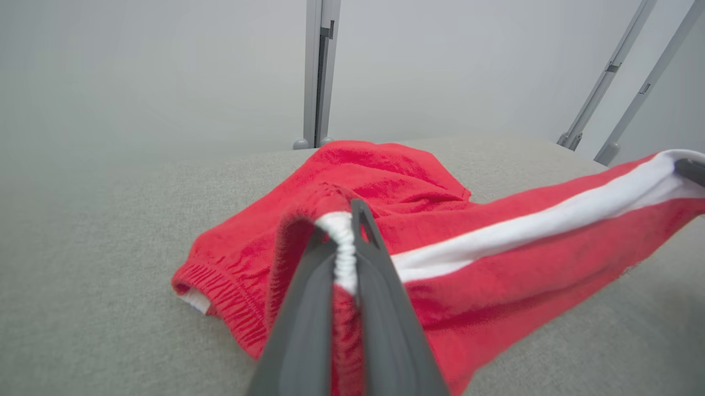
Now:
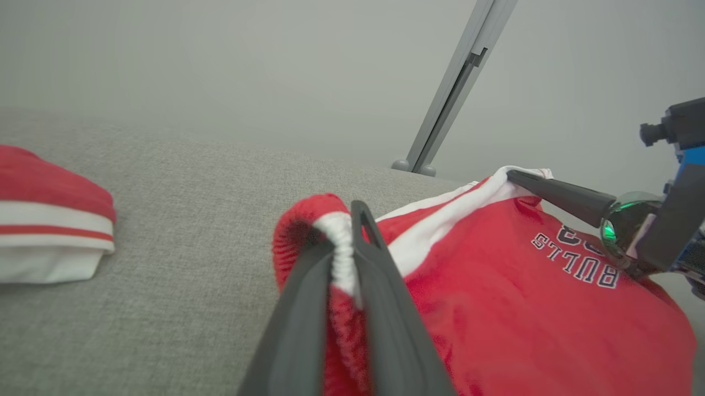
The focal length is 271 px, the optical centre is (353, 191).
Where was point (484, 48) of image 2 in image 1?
[332, 21]
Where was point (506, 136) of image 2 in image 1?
[384, 92]
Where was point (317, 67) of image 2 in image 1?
[181, 76]
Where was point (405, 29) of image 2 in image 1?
[251, 19]
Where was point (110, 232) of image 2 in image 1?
out of view
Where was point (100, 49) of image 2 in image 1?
out of view
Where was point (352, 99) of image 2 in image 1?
[228, 96]
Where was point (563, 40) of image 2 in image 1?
out of view
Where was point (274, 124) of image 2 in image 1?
[162, 141]
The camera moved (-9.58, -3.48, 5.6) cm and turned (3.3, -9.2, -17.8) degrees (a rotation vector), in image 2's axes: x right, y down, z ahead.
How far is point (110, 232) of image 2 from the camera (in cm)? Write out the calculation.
In image 1: out of view, so can't triangulate
Depth by eye ≈ 13.3 cm
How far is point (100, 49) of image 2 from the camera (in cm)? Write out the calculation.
In image 1: out of view, so can't triangulate
Depth by eye ≈ 43.9 cm
